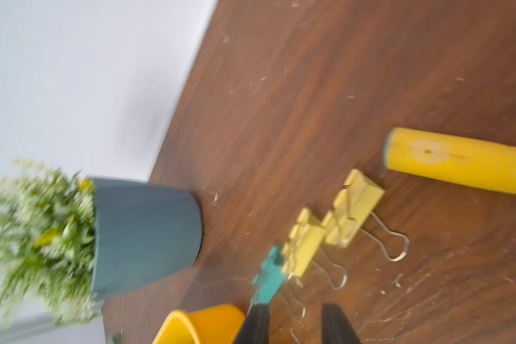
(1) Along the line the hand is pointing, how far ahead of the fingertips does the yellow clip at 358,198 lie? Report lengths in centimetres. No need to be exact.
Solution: Approximately 9 cm
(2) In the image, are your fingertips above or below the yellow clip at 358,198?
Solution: Below
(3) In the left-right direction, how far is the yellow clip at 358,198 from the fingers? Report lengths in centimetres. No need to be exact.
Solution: Right by 5 cm
